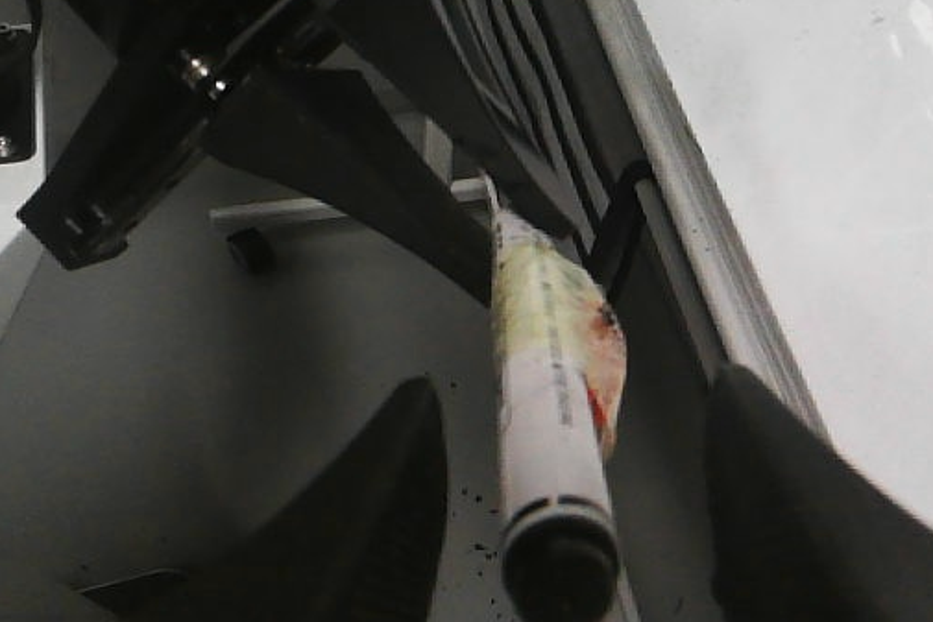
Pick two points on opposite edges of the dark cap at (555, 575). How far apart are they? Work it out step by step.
Physical size ~ 1.3 cm
Endpoints: (503, 575), (616, 575)
Size in pixels = 616 - 503 = 113 px
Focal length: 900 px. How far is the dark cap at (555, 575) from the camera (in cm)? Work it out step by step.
Depth = focal length * physical size / size in pixels = 900 * 1.3 / 113 = 10.4 cm
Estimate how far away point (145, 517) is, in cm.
106.7
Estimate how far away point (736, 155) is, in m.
0.321
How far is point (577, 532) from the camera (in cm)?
10.0
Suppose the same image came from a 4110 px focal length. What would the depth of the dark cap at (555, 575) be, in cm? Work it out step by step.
Depth = focal length * physical size / size in pixels = 4110 * 1.3 / 113 = 47.3 cm
